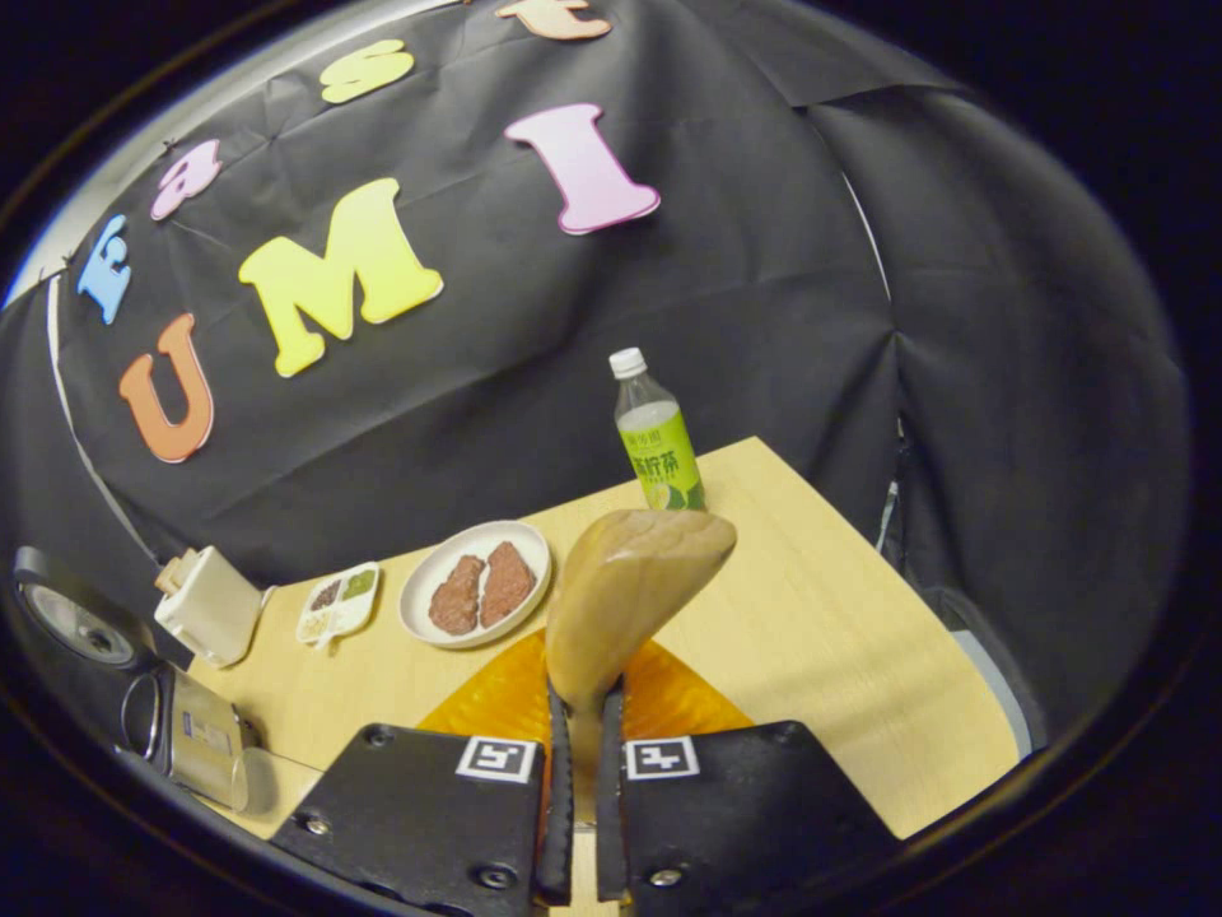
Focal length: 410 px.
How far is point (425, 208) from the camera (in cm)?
48.4
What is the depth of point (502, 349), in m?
0.592
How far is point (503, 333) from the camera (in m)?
0.581
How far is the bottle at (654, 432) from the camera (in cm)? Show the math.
Actual size ≈ 5.9 cm
Endpoints: (622, 441), (685, 424)
Size in pixels = √((685 - 622)² + (441 - 424)²) = 65 px
Depth = focal length × actual size / size in pixels = 410 × 5.9 / 65 = 37.2 cm
